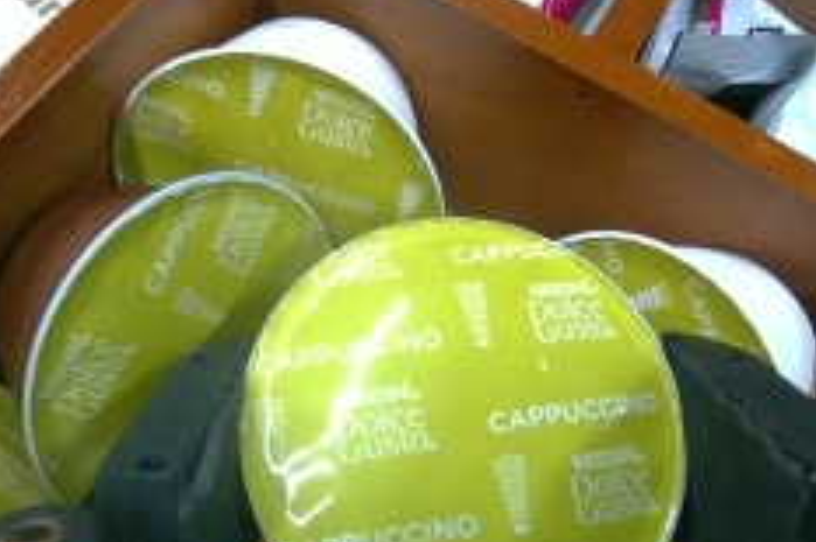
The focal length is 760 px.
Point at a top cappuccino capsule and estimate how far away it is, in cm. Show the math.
Position in the image: (278, 106)
Endpoints: (142, 81), (426, 156)
Size in pixels = √((426 − 142)² + (156 − 81)²) = 294 px
Physical size ≈ 4.2 cm
Distance = focal length × physical size / size in pixels = 760 × 4.2 / 294 = 10.9 cm
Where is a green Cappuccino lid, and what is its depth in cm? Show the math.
Position in the image: (180, 277)
Endpoints: (26, 428), (279, 186)
Size in pixels = √((279 − 26)² + (428 − 186)²) = 350 px
Physical size ≈ 4.5 cm
Distance = focal length × physical size / size in pixels = 760 × 4.5 / 350 = 9.8 cm
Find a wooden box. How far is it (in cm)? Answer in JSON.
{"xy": [572, 141], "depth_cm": 12.5}
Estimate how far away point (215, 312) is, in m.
0.10
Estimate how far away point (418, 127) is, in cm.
13.9
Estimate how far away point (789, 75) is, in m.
0.12
